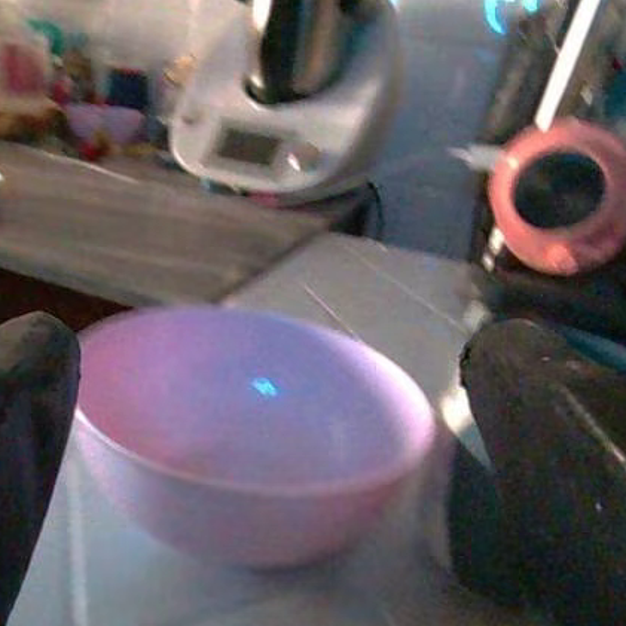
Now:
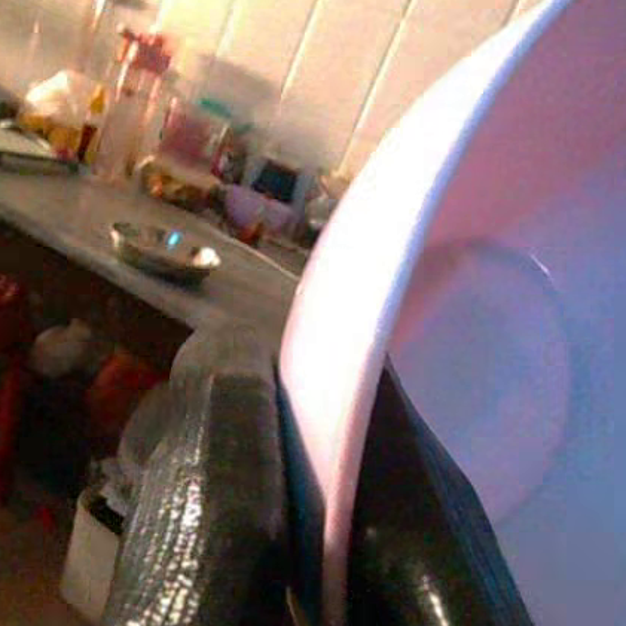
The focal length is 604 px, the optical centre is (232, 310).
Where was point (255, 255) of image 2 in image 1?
[91, 169]
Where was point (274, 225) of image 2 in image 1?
[118, 133]
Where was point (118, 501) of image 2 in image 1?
hidden
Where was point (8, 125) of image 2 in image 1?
out of view
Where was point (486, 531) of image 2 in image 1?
on the gripper
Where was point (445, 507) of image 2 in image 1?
on the gripper
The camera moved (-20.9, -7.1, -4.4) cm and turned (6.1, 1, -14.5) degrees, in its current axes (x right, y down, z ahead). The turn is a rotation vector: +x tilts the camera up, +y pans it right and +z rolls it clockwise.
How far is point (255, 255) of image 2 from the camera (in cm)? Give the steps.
Match in image 1: (91, 169)
Lens distortion: small
With the camera's turn undone = (91, 169) rotated by (-6.1, -1, 14.5) degrees = (114, 203)
Parallax in x = 114 - 255 = -141 px
Pixels from centre = 114 - 232 = -118 px
Depth = (focal length * move right - pixels from centre * move ahead) / parallax = (604 * (-20.9) - (-118) * (-4.4)) / (-141) = (-12623.6 - 519.2) / (-141) = -13142.8 / (-141) = 93.2 cm
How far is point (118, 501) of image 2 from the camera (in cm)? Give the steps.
Match in image 1: hidden, so can't triangulate
Depth ≈ 96.6 cm
